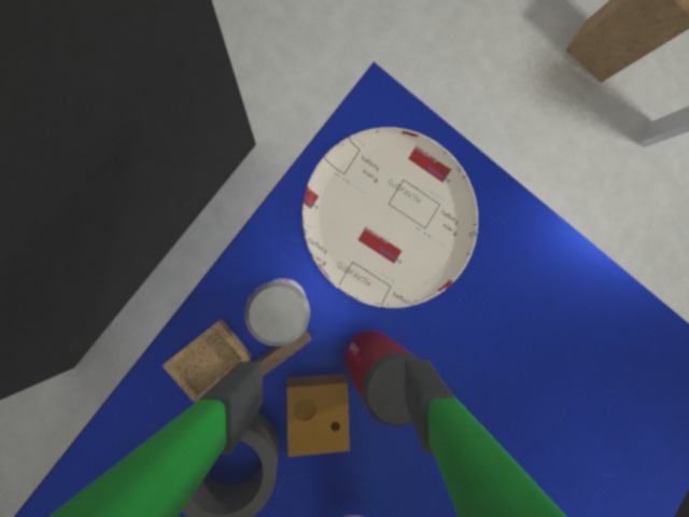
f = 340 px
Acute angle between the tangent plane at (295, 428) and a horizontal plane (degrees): 0
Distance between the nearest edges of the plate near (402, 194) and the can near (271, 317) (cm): 3.0
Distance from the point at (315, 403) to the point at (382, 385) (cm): 11.1
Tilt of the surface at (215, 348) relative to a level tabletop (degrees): 0
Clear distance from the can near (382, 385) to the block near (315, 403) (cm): 0.5
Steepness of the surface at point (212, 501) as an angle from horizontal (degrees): 90
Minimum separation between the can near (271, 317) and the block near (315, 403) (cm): 6.6
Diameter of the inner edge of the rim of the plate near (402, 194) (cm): 21.8
